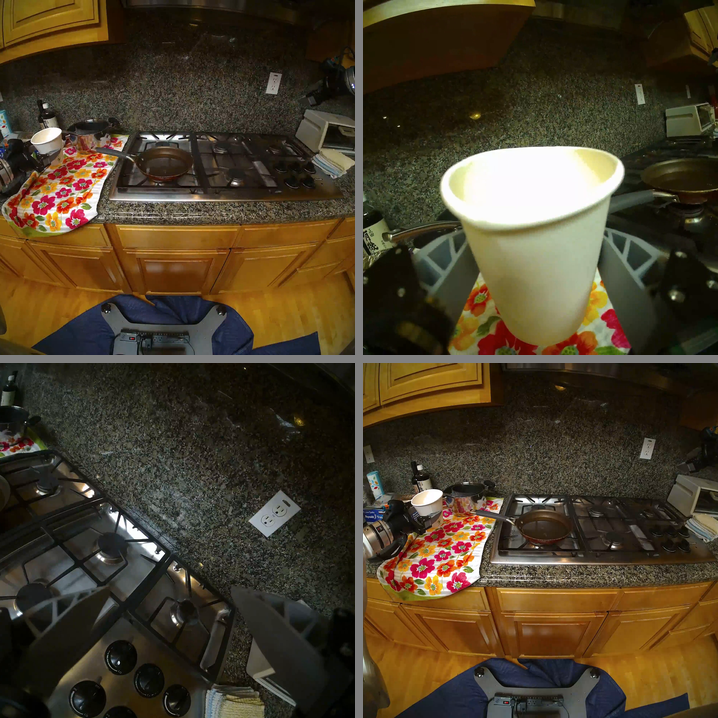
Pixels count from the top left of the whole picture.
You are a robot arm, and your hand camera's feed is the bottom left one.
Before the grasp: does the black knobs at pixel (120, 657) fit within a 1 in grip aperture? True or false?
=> false
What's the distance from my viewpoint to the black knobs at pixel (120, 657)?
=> 340 mm
